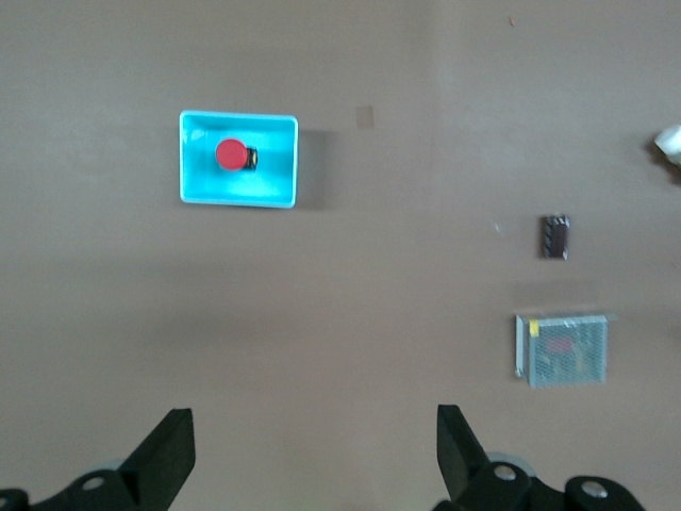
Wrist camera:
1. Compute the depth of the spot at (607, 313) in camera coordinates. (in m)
The camera is 0.607 m from the spot at (607, 313).
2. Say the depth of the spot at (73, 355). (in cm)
Depth: 62.3 cm.
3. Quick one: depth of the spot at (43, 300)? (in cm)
Looks like 60.8 cm.
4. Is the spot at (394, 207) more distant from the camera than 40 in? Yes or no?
no
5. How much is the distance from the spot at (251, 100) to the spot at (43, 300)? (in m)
Close to 0.428 m.
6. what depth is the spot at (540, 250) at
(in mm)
Its depth is about 590 mm.
